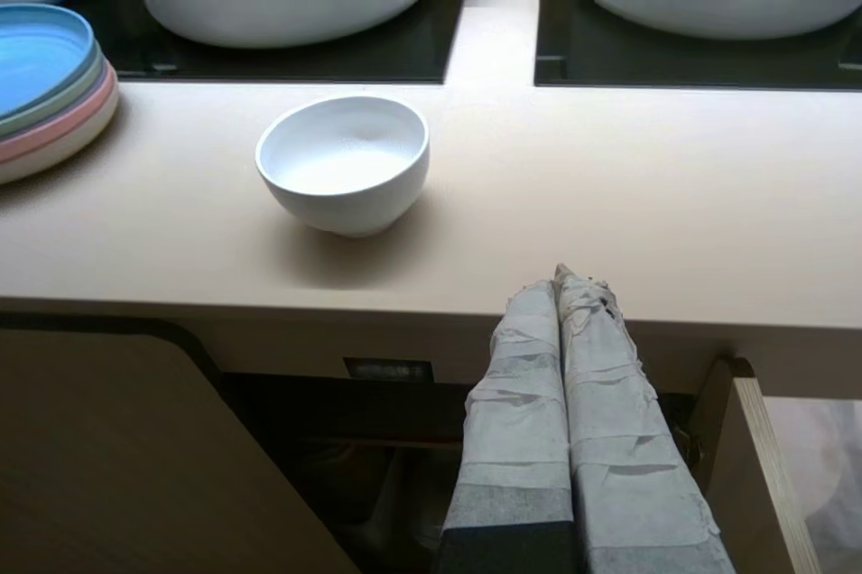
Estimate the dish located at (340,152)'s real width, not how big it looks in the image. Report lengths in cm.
11.3 cm
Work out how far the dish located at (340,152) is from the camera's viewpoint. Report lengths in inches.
17.3 in
